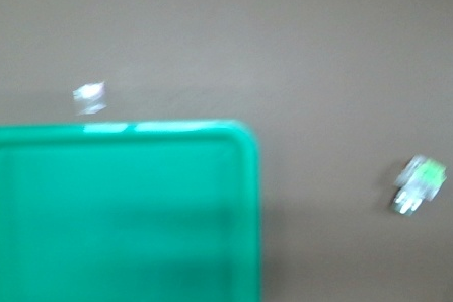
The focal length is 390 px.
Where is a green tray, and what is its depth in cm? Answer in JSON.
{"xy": [112, 232], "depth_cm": 47.7}
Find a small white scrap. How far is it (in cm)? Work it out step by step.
Location: (90, 95)
Endpoints: (74, 101), (103, 96)
Span in the image = sqrt((103 - 74)^2 + (101 - 96)^2) = 29 px
True span: about 3.4 cm
Distance = focal length * true span / span in the image = 390 * 3.4 / 29 = 45.7 cm
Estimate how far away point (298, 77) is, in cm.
45.4
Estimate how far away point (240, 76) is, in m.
0.452
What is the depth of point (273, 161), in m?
0.469
